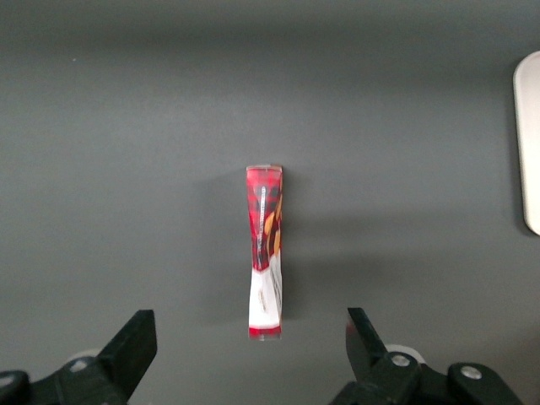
Q: From the camera, how far is the spot at (348,372)?
A: About 52.1 centimetres
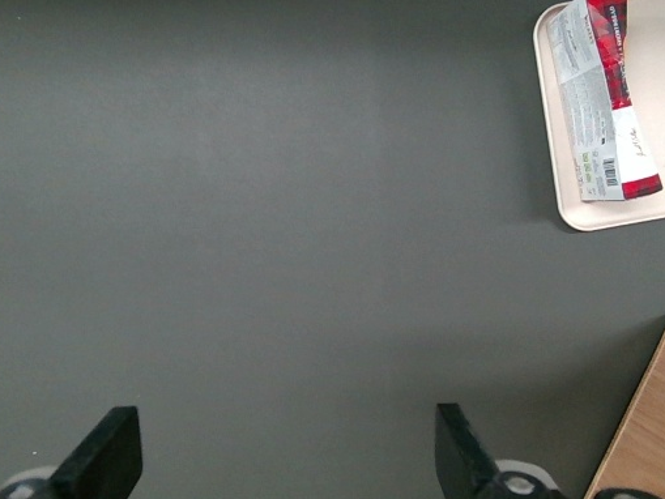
Q: From the camera, how far is the spot at (380,188)?
A: About 61.5 centimetres
